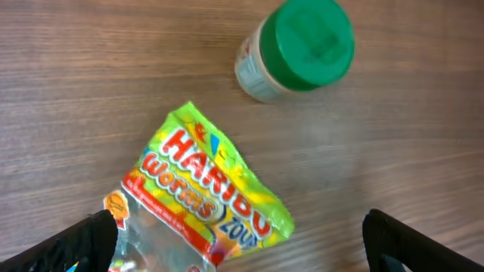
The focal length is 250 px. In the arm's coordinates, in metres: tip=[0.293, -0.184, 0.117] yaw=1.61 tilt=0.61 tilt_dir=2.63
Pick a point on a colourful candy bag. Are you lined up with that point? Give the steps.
Colourful candy bag: pixel (192, 193)
Spot straight below the gripper: (195, 185)
Error right in the picture ≈ -0.002 m
Error up in the picture ≈ -0.007 m
Picture right, in the arm's axes = (cos(yaw), sin(yaw)) = (cos(1.61), sin(1.61)) = (-0.039, 0.999)
Picture up, in the arm's axes = (-sin(yaw), cos(yaw)) = (-0.999, -0.039)
Move = error right × picture right + error up × picture up = -0.002 × (-0.039, 0.999) + (-0.007) × (-0.999, -0.039) = (0.007, -0.002) m
Target = tip + move = (0.293, -0.184) + (0.007, -0.002) = (0.300, -0.186) m
Length of the move = √(0.007² + (-0.002)²) = 0.007 m
Lined up (within 0.02 m)? 0.007 < 0.02, so yes
